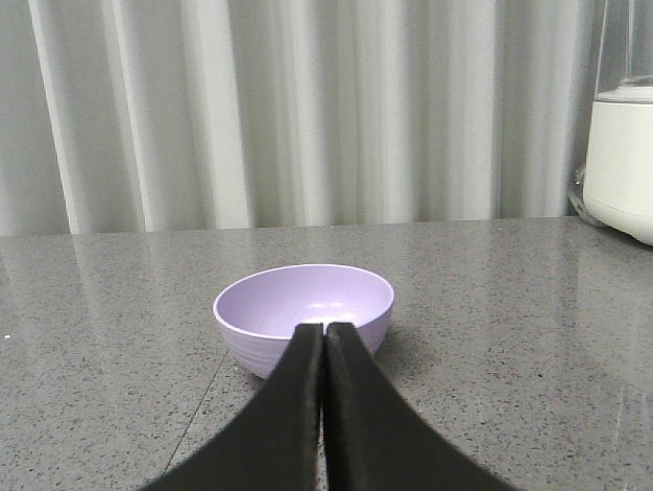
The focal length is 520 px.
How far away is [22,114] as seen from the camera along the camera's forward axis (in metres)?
0.804

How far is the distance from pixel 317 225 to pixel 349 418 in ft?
2.352

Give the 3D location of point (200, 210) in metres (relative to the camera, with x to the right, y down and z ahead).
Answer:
(-0.203, -0.057, 0.836)

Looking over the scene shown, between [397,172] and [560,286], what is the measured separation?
0.312 metres

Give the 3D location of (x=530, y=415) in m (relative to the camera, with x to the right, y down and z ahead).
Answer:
(0.127, 0.106, 0.328)

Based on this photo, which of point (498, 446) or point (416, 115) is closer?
point (498, 446)

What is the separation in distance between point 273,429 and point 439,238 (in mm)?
631

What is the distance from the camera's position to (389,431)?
75mm

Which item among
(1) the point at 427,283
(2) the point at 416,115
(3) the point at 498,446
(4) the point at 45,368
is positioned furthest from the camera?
(2) the point at 416,115

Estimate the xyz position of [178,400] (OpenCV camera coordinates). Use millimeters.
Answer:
(-103, 108, 366)

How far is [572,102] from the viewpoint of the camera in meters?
0.709

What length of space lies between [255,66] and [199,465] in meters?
0.742

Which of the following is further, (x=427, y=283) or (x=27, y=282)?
(x=27, y=282)

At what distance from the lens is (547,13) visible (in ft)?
2.301

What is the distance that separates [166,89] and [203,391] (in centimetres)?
54.0

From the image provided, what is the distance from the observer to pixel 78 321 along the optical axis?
1.650ft

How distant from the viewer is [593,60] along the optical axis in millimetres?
685

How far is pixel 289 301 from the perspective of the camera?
1.430 feet

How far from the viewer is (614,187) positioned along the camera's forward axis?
607 mm

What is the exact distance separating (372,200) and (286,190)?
136 mm

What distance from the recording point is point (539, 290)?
1.667 ft

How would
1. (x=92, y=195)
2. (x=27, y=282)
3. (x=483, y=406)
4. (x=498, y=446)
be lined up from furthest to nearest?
(x=92, y=195) → (x=27, y=282) → (x=483, y=406) → (x=498, y=446)
